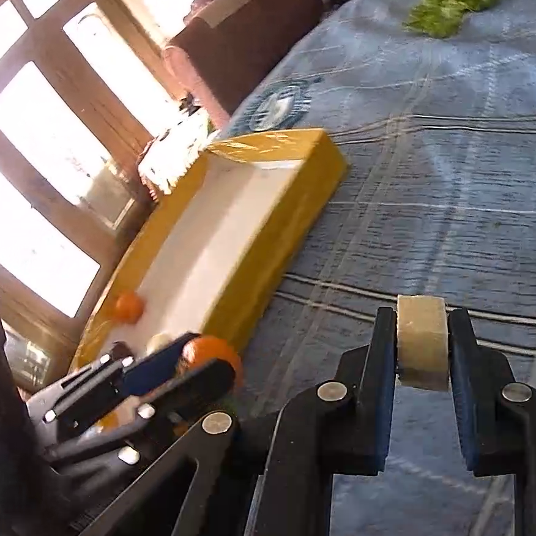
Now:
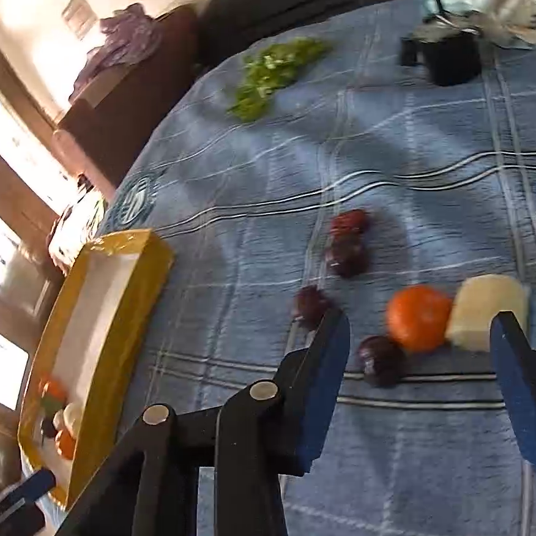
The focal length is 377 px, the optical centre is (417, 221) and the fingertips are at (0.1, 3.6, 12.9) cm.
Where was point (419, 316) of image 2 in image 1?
out of view
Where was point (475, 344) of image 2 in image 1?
out of view
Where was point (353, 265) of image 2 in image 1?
out of view
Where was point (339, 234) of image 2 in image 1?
out of view
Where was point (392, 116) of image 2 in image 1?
out of view
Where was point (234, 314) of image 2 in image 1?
[457, 244]
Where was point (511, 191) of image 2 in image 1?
out of view
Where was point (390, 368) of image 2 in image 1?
out of view
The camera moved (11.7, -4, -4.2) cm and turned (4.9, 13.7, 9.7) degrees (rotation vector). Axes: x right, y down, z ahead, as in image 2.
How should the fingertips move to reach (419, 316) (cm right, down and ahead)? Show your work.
In image 1: out of view, so can't triangulate
Depth by eye ≈ 18.6 cm
Right of the camera = (x − centre x) × depth / focal length = (419 − 417) × 18.6 / 377 = 0.1 cm
Down from the camera = (y − centre y) × depth / focal length = (316 − 221) × 18.6 / 377 = 4.7 cm
Offset = (right, down, depth) − fingertips = (0.1, 4.7, 18.6) − (0.1, 3.6, 12.9) = (0.0, 1.1, 5.7) cm
Between the fingers? no
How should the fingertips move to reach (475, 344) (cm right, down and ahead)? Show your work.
In image 1: out of view, so can't triangulate
Depth by eye ≈ 17.8 cm
Right of the camera ≈ 2.9 cm
Down from the camera ≈ 6.1 cm
Offset = (right, down, depth) − fingertips = (2.9, 6.1, 17.8) − (0.1, 3.6, 12.9) = (2.8, 2.5, 4.9) cm
Between the fingers? no
